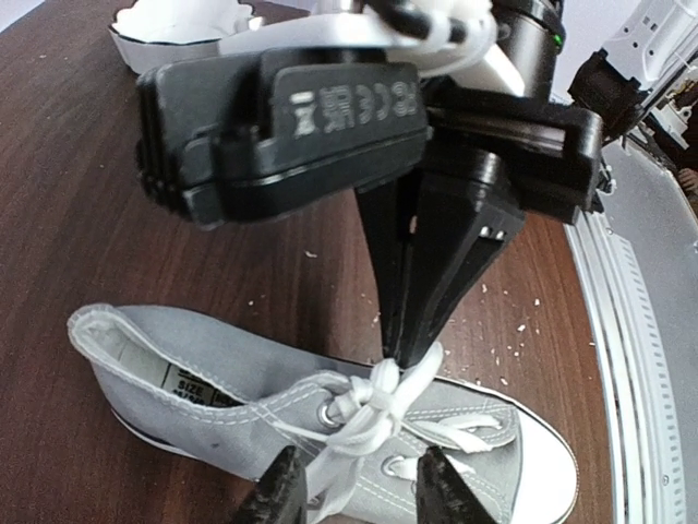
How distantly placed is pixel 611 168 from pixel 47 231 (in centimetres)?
67.2

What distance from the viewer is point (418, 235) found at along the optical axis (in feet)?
0.374

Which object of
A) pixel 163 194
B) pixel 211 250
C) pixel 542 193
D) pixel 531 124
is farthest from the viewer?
pixel 211 250

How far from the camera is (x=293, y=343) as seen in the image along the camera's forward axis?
19.4 cm

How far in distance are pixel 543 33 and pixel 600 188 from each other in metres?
0.406

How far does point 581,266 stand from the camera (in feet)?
1.030

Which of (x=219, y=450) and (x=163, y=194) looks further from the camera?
(x=219, y=450)

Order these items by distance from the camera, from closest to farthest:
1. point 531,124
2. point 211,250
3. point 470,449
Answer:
point 531,124 < point 470,449 < point 211,250

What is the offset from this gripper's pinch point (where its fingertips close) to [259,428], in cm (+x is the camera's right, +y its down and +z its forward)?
(-3.5, 0.0, 2.1)

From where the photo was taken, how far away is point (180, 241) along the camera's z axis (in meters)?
0.200

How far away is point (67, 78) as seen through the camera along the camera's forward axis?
232 mm

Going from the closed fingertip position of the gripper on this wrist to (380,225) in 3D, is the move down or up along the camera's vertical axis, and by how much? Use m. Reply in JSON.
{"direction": "up", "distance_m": 0.069}

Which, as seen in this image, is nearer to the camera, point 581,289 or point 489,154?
point 489,154

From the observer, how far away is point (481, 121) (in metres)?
0.100

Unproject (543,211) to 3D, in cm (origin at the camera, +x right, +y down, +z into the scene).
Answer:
(7.1, -2.4, 12.7)

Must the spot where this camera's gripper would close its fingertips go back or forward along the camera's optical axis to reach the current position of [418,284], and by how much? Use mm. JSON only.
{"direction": "forward", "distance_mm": 29}

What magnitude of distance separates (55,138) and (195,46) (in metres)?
0.132

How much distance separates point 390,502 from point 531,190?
0.128 metres

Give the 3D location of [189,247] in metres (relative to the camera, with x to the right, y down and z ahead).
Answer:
(-0.099, -0.015, 0.200)

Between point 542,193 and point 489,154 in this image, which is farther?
point 542,193

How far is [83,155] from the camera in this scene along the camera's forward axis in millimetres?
204

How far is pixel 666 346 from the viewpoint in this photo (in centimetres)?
30.6

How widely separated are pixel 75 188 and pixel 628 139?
915 mm

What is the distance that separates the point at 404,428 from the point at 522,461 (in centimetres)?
6.8

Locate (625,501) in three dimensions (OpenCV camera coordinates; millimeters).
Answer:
(215, 184, 202)

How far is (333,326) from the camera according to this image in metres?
0.206

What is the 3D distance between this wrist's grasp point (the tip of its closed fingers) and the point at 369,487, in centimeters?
4.0
